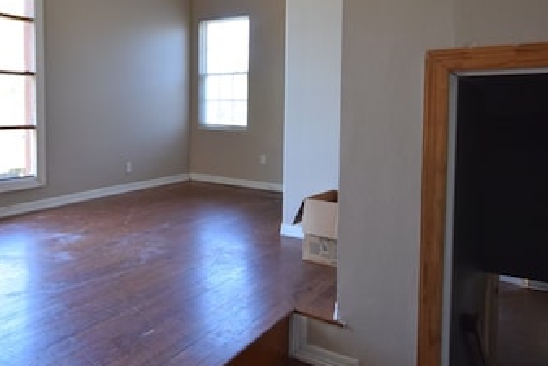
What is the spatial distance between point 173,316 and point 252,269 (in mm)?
781

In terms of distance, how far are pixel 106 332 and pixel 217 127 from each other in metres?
4.08

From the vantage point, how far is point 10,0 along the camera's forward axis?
3.58 m

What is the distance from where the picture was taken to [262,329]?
6.61 ft

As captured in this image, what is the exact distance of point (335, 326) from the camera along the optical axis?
2.14 metres

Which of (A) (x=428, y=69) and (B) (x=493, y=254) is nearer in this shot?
(A) (x=428, y=69)

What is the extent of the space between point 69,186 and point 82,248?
1.66 meters

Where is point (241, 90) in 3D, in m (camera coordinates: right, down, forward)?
(-0.46, -1.26, 5.50)

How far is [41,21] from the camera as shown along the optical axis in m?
3.79

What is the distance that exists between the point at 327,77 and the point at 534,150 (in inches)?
59.3

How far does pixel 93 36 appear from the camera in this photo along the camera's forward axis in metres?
4.38

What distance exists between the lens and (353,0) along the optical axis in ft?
6.09

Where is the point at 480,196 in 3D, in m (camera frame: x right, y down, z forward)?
(1.03, 0.05, 2.31)

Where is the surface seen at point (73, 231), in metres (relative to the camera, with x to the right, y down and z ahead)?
(-1.69, 0.40, 3.41)

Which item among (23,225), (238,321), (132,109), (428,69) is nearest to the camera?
(428,69)

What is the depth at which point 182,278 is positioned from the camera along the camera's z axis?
2558mm

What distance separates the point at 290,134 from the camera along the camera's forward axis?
136 inches

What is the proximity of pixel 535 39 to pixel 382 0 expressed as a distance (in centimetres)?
58

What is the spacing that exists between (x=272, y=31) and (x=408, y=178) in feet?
12.4

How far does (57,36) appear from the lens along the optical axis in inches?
158

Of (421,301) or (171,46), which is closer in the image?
(421,301)

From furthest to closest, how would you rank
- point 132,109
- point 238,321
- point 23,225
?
point 132,109 → point 23,225 → point 238,321
